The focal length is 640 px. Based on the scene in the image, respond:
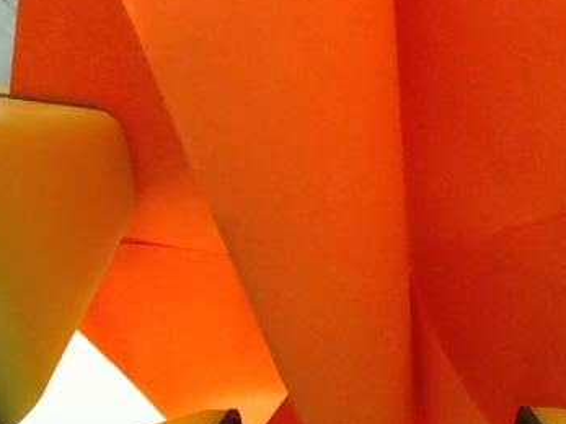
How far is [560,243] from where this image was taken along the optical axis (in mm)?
88

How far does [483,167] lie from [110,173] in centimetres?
5.3

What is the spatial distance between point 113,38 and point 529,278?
6.8 centimetres

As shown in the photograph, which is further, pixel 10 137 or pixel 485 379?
pixel 485 379

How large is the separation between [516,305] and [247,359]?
46 mm

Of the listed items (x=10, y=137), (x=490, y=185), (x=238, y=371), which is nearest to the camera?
(x=10, y=137)

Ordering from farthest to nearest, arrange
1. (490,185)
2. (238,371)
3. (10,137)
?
(238,371)
(490,185)
(10,137)

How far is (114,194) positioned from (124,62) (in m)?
0.018

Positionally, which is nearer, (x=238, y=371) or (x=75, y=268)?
(x=75, y=268)

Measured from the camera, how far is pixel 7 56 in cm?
12.1

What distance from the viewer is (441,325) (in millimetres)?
99

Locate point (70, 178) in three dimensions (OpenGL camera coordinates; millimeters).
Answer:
(-25, 4, -81)

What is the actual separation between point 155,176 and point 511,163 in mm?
52

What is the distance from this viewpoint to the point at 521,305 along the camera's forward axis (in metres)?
0.093

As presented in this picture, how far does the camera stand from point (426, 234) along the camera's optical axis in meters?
0.096

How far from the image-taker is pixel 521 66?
85 millimetres

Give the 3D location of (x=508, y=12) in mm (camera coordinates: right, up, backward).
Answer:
(30, 27, -83)

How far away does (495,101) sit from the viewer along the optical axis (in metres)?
0.087

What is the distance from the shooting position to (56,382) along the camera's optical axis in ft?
0.460

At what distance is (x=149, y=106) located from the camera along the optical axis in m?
0.094

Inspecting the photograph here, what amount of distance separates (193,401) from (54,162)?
5.4cm

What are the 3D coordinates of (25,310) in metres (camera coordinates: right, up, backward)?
(-0.027, -0.010, -0.072)

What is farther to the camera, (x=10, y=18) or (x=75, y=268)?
(x=10, y=18)
